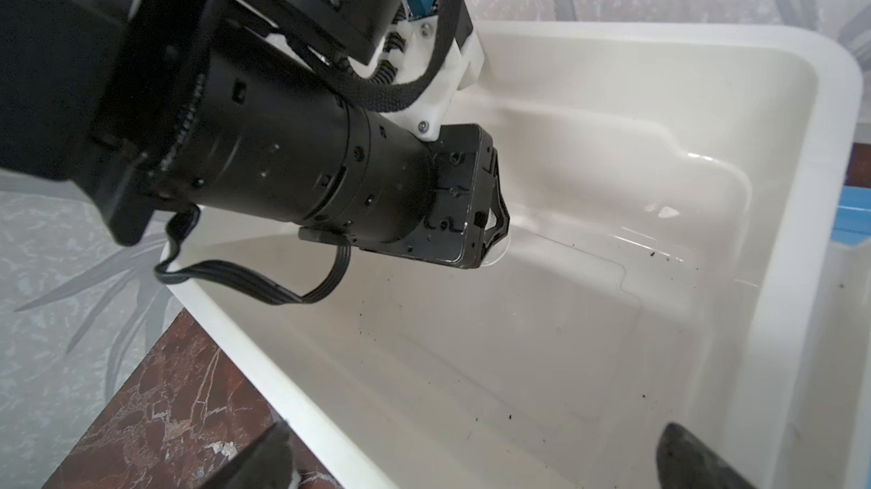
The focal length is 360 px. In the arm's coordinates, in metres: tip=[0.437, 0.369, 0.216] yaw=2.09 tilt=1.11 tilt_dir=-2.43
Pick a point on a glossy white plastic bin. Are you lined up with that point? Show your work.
Glossy white plastic bin: pixel (485, 393)
Going straight down, the gripper lands at: (572, 477)
Offset right in the picture ≈ -0.061 m
Offset up in the picture ≈ 0.055 m
Picture right, in the arm's axes = (cos(yaw), sin(yaw)) = (cos(2.09), sin(2.09)) = (-0.496, 0.868)
Picture up, in the arm's axes = (-sin(yaw), cos(yaw)) = (-0.868, -0.496)
Move = offset right * picture right + offset up * picture up = -0.061 * (-0.496, 0.868) + 0.055 * (-0.868, -0.496) = (-0.017, -0.080) m
New position = tip + move = (0.437, 0.369) + (-0.017, -0.080) = (0.420, 0.289) m
Length of the move = sqrt((-0.017)^2 + (-0.080)^2) = 0.082 m
Lined up (within 0.02 m)? 0.082 >= 0.02, so no
